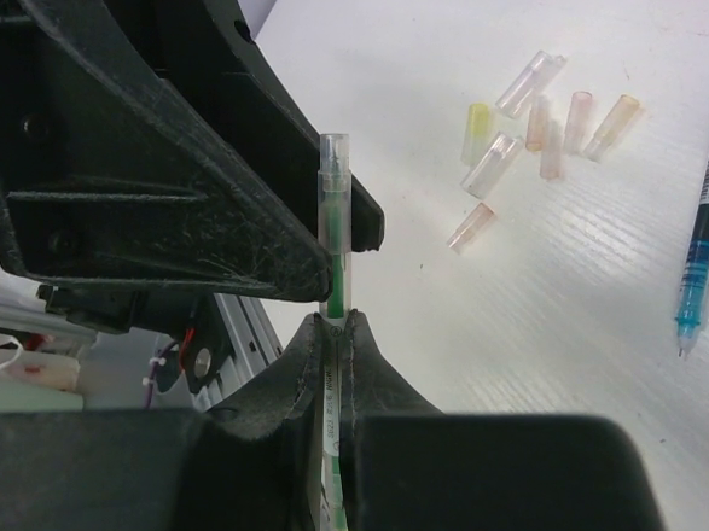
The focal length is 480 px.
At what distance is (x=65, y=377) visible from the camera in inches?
28.51

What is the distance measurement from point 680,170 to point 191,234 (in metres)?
0.211

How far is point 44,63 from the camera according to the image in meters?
0.112

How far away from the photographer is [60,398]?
2.222 feet

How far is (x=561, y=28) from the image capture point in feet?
0.929

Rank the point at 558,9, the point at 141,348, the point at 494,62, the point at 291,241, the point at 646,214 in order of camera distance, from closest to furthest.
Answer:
the point at 291,241 → the point at 646,214 → the point at 558,9 → the point at 494,62 → the point at 141,348

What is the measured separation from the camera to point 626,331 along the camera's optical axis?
208 millimetres

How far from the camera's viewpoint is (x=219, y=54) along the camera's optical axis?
0.464ft

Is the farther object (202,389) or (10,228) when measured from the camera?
(202,389)

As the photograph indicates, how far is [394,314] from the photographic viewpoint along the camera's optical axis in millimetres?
315

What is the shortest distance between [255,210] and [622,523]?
3.70 inches

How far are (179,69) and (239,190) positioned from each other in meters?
0.065

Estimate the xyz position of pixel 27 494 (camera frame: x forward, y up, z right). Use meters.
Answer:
(0.031, -0.015, -0.021)

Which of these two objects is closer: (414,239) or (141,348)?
(414,239)

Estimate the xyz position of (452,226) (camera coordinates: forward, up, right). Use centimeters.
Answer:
(30.1, 2.5, 6.2)

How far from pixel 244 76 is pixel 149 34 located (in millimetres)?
33

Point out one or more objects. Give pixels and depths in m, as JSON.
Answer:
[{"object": "green pen", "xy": [341, 285], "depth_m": 0.138}, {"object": "blue pen", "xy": [705, 223], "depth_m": 0.191}]

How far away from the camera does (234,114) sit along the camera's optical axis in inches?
5.75
